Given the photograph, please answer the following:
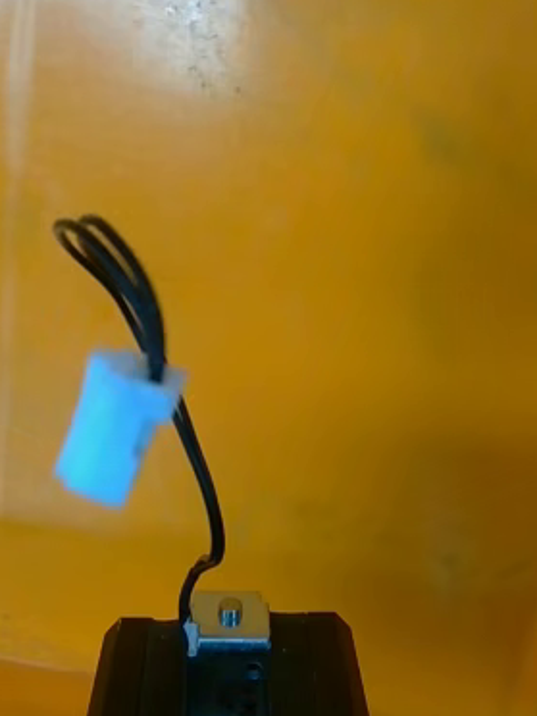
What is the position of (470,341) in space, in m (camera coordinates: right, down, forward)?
(0.048, -0.004, 0.184)

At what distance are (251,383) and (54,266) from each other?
0.056m

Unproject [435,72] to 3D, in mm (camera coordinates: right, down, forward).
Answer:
(36, -62, 160)

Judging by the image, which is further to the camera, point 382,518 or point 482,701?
point 482,701

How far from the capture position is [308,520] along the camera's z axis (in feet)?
0.676

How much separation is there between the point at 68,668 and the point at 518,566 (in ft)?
0.435

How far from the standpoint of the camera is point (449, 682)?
22.5cm

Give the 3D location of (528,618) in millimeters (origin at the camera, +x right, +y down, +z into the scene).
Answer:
(70, 70, 215)

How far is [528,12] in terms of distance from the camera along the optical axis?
155 millimetres

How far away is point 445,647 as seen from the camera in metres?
0.220

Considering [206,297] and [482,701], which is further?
[482,701]

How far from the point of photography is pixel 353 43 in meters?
0.159

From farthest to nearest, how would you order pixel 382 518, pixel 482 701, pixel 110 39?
pixel 482 701, pixel 382 518, pixel 110 39

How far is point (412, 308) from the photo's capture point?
0.182 meters

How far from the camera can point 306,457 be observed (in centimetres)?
19.9

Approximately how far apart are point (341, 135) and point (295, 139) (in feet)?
0.034

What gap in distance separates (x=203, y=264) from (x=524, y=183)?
7.6 cm

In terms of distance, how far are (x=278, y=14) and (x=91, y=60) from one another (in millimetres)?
43

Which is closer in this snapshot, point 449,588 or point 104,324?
point 104,324

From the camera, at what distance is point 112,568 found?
21.5 cm

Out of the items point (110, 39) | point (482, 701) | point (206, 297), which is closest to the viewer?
point (110, 39)

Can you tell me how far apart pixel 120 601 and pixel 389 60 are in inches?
6.34

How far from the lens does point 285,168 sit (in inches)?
6.69
